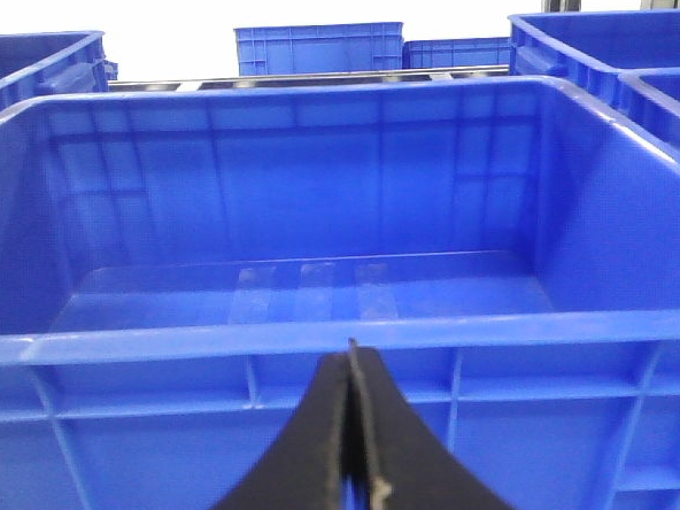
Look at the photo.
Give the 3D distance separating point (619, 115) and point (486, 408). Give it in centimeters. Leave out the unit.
24.1
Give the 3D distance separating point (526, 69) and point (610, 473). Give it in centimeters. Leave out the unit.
51.1
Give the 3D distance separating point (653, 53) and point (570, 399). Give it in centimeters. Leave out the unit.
66.7
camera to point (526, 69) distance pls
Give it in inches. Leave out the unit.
24.3
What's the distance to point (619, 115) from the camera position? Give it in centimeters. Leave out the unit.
34.6
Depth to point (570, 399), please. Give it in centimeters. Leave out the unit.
19.0
